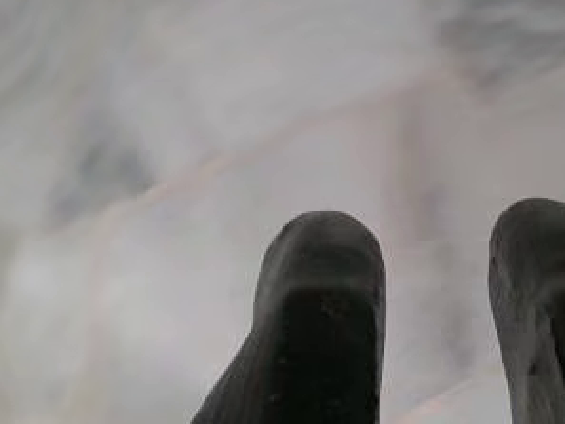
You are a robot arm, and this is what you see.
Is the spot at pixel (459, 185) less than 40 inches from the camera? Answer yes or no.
yes
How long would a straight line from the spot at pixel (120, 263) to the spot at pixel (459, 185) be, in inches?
around 13.1 inches
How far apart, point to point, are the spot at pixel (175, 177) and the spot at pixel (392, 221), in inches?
around 8.5 inches
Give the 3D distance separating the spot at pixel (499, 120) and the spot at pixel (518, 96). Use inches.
around 1.1 inches
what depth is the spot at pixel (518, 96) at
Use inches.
around 25.6 inches
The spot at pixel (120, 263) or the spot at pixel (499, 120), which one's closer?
the spot at pixel (499, 120)
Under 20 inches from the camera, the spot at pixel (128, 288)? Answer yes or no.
no
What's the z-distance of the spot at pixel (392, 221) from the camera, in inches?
around 26.7 inches
